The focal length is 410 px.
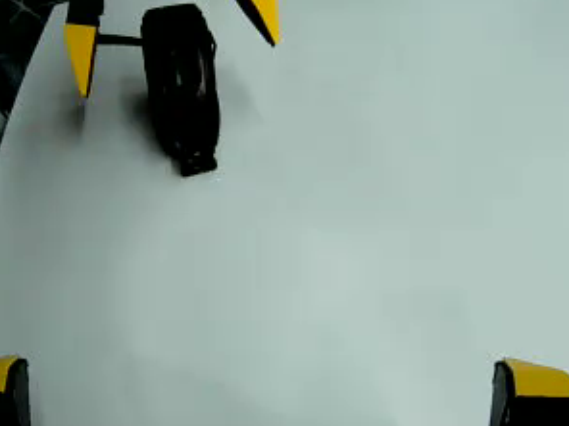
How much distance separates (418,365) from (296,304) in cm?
7.0

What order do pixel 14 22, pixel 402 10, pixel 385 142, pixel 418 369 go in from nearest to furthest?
pixel 418 369 < pixel 385 142 < pixel 402 10 < pixel 14 22

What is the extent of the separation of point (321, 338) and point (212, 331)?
0.05 metres

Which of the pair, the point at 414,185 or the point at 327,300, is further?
the point at 414,185

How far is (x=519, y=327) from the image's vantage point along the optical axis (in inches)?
7.77

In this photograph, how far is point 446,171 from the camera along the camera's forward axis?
0.27 meters

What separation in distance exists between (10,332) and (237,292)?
0.13 m

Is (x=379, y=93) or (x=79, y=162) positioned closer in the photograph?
(x=79, y=162)

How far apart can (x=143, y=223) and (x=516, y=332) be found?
0.22 metres

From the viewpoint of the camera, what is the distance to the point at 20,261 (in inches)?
8.08

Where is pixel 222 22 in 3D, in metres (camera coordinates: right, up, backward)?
(-0.065, 0.200, -0.390)

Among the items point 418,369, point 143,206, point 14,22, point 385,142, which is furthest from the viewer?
point 14,22

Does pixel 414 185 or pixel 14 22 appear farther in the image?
pixel 14 22

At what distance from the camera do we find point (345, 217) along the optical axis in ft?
0.79

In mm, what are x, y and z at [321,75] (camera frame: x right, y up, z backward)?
(33, 116, -331)

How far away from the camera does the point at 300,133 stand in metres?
0.28

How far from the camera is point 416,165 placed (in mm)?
269

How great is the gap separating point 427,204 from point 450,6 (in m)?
0.36

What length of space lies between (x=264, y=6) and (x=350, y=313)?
0.655ft

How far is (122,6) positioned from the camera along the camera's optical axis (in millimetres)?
442

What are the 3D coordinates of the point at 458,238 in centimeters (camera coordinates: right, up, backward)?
(10.6, -1.8, -23.4)

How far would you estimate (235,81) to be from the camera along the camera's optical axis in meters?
0.32

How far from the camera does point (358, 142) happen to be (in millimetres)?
281
